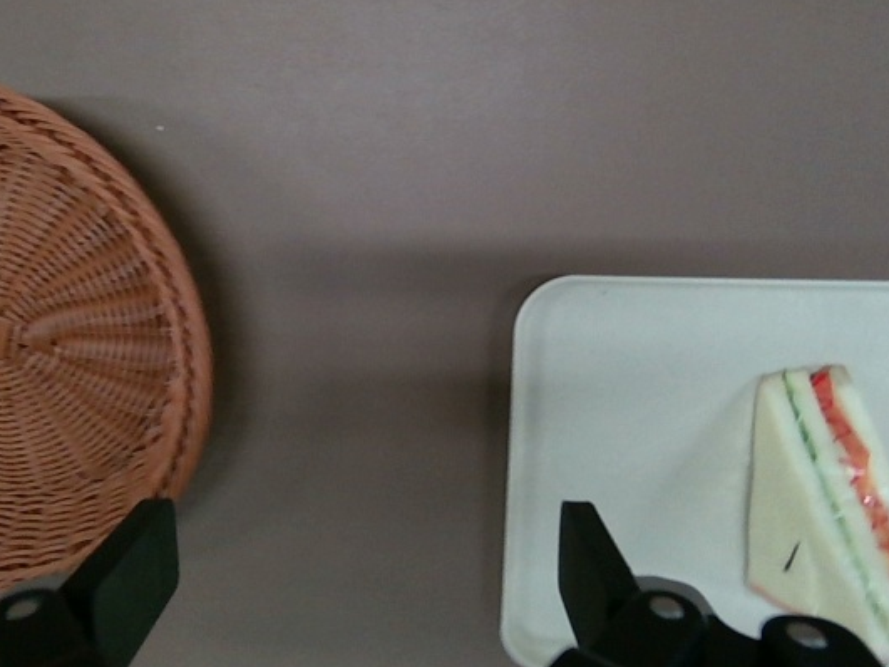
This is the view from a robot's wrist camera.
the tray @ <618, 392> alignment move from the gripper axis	right: 13.2 centimetres and down: 4.1 centimetres
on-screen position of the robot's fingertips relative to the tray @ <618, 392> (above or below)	below
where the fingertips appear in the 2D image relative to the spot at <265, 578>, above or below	above
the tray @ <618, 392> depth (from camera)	39.1 centimetres
